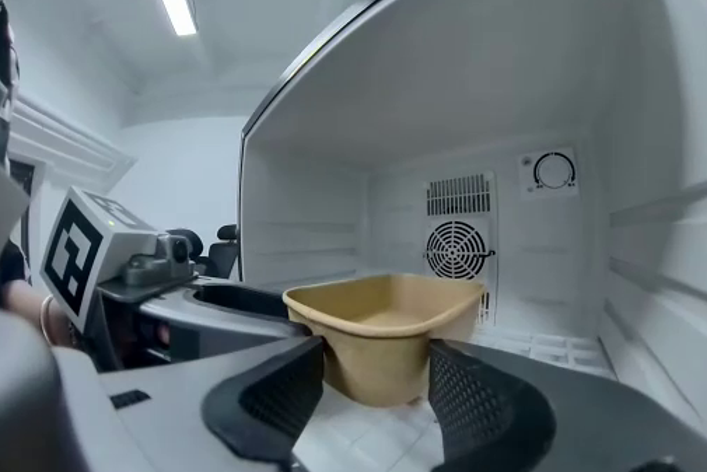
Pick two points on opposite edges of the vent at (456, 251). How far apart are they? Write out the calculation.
Physical size ≈ 8.2 cm
Edge pixels: (430, 235), (482, 268)
Size in pixels = √((482 − 430)² + (268 − 235)²) = 62 px
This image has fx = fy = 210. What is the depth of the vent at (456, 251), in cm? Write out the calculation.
Depth = focal length × physical size / size in pixels = 210 × 8.2 / 62 = 27.8 cm
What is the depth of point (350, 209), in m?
0.360
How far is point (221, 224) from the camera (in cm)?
201.8
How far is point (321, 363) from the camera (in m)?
0.090
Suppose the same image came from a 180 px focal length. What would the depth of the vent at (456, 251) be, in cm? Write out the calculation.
Depth = focal length × physical size / size in pixels = 180 × 8.2 / 62 = 23.8 cm
